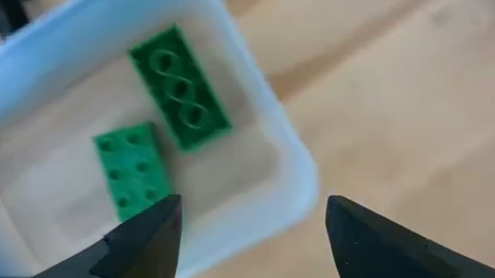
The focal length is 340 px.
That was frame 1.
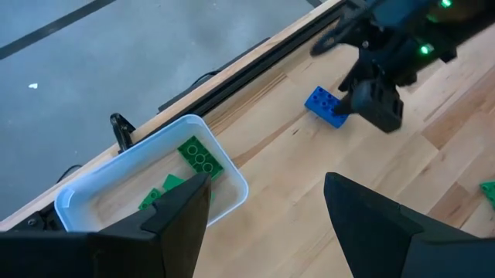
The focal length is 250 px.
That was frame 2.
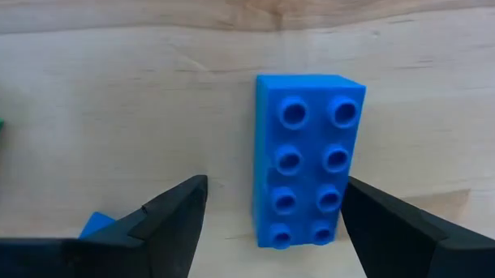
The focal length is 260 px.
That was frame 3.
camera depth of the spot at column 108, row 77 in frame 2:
134.0 centimeters
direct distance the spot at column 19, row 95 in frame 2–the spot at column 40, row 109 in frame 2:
14.1 centimeters
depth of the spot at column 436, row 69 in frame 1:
20.6 centimeters
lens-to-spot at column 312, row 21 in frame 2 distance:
43.2 centimeters
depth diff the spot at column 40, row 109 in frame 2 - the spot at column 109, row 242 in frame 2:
123.0 centimeters
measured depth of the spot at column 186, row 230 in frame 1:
21.0 centimeters
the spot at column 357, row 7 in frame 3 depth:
8.9 centimeters
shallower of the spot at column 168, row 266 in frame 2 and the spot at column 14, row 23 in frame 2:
the spot at column 168, row 266 in frame 2
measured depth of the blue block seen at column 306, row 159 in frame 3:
8.6 centimeters
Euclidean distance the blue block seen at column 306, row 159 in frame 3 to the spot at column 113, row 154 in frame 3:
7.1 centimeters
